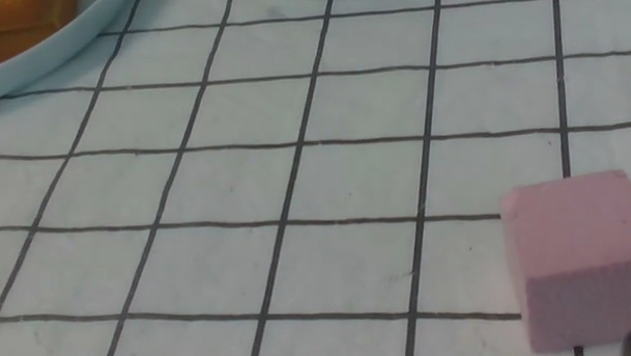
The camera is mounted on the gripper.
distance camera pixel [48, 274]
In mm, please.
335
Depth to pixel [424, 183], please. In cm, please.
32.8
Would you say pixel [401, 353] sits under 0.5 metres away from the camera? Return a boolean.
true
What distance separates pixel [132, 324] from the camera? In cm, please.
31.1
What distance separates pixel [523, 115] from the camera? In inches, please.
13.4
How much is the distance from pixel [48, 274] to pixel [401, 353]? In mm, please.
133
